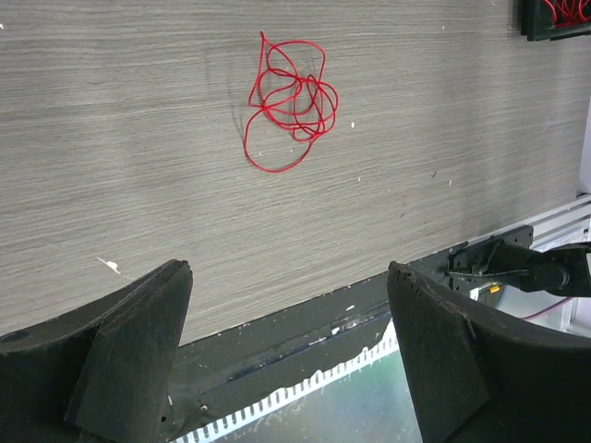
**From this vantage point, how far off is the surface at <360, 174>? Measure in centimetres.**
Looks like 41.8 cm.

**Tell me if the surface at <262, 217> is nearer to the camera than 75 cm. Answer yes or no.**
yes

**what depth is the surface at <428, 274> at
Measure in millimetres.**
It's 516 mm away.

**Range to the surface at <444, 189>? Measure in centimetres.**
I'd say 49.3 cm.

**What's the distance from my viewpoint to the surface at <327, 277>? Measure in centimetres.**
Around 42.8 cm.

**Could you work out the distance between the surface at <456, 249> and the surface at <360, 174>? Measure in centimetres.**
22.2 cm

